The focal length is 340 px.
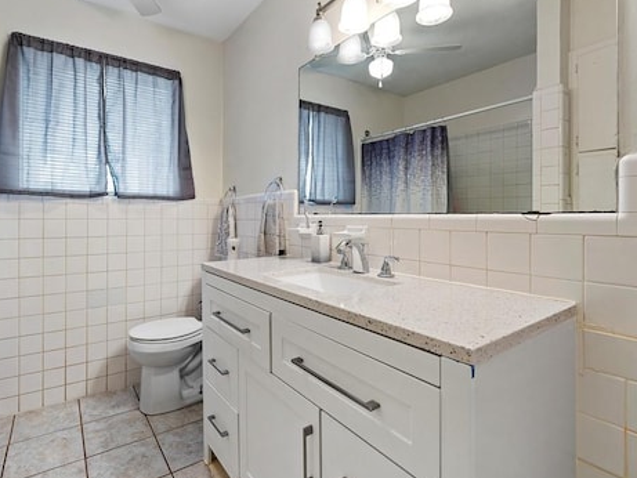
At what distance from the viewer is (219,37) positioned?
243cm

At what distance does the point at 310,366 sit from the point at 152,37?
2.39 m

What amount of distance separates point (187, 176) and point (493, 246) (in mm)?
1959

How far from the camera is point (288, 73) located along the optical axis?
1.89 m

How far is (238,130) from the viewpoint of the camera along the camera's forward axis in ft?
7.73

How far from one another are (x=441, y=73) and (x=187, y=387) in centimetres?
208

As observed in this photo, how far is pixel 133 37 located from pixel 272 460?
2502mm

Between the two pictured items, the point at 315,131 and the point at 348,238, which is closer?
the point at 348,238

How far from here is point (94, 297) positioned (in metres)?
2.04

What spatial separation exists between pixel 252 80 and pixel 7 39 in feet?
4.57

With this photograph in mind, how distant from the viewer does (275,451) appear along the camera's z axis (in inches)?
42.4

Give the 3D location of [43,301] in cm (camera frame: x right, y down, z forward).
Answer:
(-162, 37, 188)

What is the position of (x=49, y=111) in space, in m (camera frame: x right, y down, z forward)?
(-1.56, -0.74, 1.79)

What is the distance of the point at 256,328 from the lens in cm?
113

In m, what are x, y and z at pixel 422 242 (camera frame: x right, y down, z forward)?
(0.36, 0.01, 1.28)

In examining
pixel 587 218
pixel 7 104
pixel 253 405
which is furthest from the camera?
pixel 7 104

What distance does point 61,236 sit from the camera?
6.27 ft

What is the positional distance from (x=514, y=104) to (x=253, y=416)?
1287 millimetres

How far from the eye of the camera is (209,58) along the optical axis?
96.5 inches

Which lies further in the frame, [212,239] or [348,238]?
[212,239]

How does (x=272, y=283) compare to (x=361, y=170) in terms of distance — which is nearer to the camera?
(x=272, y=283)

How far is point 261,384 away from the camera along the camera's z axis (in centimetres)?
111

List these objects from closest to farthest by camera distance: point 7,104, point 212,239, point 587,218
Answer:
point 587,218 → point 7,104 → point 212,239
